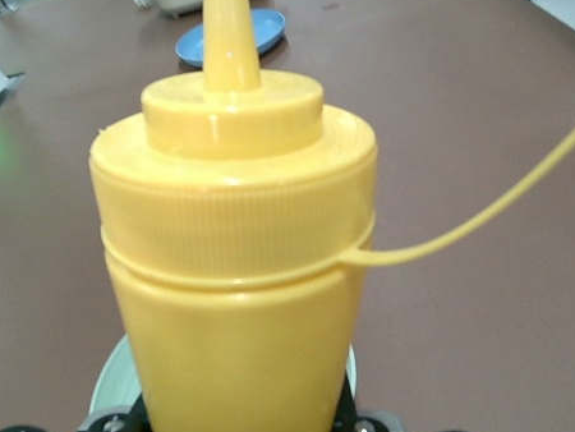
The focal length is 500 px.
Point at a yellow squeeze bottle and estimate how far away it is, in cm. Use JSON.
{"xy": [235, 187], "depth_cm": 7.4}
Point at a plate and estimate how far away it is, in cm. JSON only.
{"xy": [268, 21], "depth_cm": 86.7}
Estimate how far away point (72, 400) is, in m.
0.402
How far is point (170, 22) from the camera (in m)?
1.055
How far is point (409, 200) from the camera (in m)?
0.488
